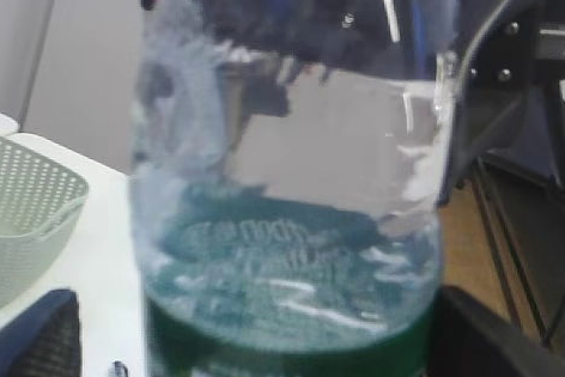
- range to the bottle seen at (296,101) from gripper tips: 5.3 cm
